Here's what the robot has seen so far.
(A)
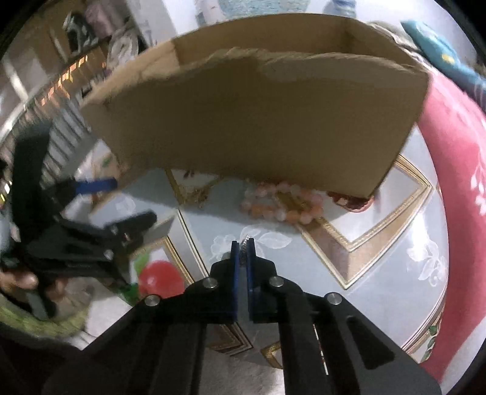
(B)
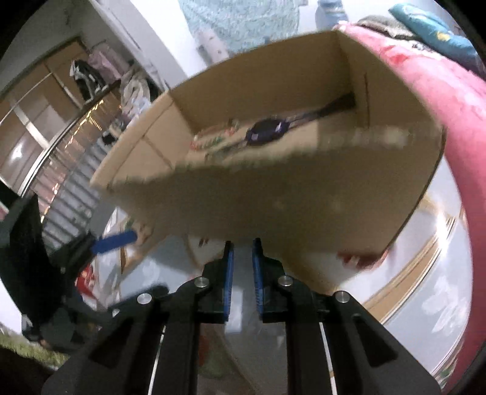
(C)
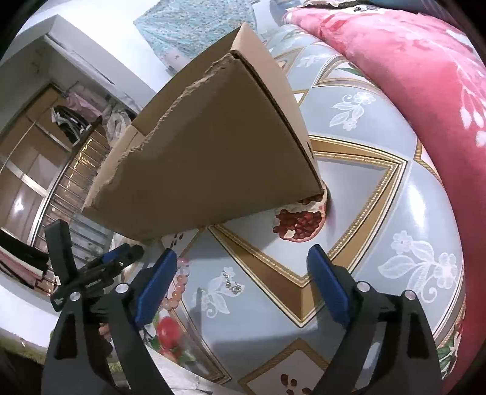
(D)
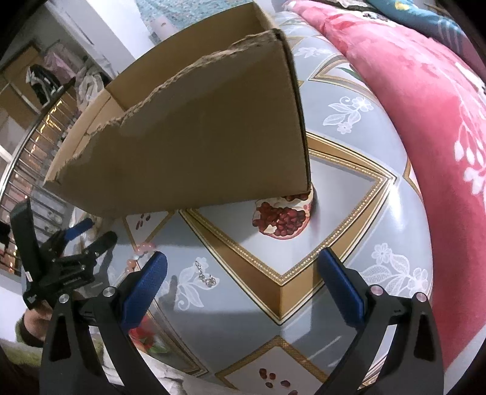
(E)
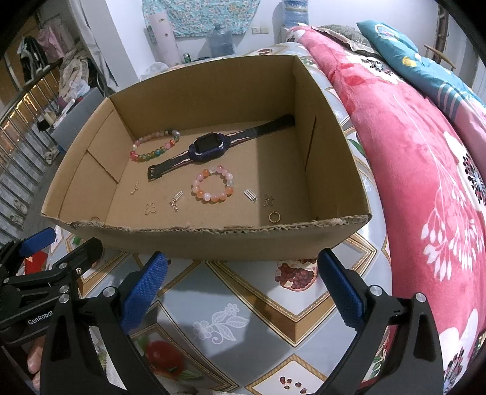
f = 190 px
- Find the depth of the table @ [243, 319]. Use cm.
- 15.8 centimeters
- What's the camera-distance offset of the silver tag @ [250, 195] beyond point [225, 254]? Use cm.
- 7.1 centimeters
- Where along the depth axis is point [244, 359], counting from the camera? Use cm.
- 13.6 centimeters
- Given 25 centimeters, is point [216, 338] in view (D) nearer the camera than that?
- yep
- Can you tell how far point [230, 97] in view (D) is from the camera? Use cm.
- 6.2 centimeters
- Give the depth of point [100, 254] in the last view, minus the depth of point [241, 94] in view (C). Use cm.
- 4.9 centimeters
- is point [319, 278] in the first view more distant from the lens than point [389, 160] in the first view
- yep
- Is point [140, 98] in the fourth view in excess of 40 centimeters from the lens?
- nope
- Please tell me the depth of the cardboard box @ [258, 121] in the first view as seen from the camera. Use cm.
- 10.1 centimeters
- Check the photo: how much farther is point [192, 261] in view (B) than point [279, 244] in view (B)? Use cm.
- 5.1 centimeters
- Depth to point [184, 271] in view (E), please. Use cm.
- 18.8 centimeters
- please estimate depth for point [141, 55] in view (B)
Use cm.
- 126.9 centimeters
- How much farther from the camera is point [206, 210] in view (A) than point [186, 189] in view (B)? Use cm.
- 6.8 centimeters
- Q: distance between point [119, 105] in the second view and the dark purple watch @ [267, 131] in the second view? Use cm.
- 285.9 centimeters
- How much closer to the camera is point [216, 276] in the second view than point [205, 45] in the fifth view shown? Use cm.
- 140.4 centimeters
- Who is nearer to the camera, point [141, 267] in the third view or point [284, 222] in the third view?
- point [284, 222] in the third view
